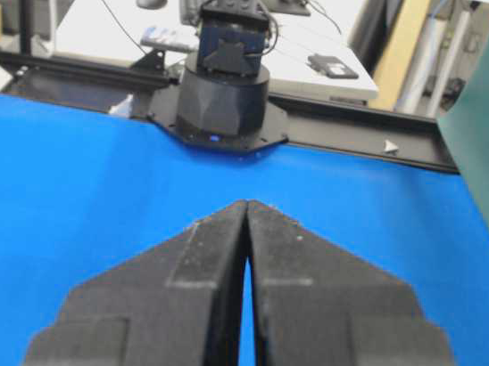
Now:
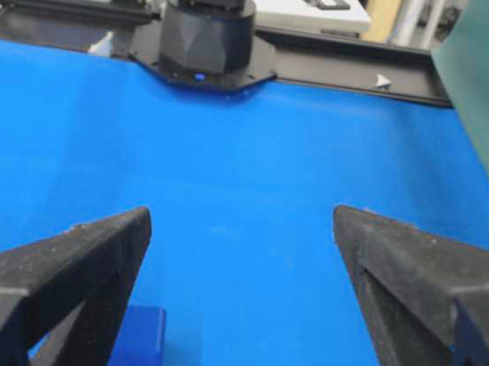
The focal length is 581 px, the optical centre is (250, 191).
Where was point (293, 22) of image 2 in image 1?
[303, 89]
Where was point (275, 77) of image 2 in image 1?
[286, 140]
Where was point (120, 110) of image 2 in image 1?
[137, 169]
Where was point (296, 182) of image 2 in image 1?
hidden
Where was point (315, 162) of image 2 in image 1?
[325, 223]
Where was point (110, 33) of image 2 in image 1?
[130, 96]
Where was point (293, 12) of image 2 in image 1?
[303, 80]
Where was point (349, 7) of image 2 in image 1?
[357, 76]
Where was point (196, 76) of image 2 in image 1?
[211, 137]
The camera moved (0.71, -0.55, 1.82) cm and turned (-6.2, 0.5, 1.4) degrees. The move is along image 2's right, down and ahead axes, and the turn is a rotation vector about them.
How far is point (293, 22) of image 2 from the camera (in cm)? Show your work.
Match in image 1: (303, 89)
Lens distortion: small
Corrected for the turn = (303, 89) rotated by (6.2, -0.5, -1.4) degrees = (296, 22)
Parallax in x = 296 - 293 = 3 px, too small to triangulate
Depth ~ 112.9 cm
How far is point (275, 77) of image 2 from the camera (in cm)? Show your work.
Match in image 1: (286, 140)
Lens distortion: small
Corrected for the turn = (286, 140) rotated by (6.2, -0.5, -1.4) degrees = (279, 75)
Parallax in x = 279 - 275 = 4 px, too small to triangulate
Depth ~ 79.5 cm
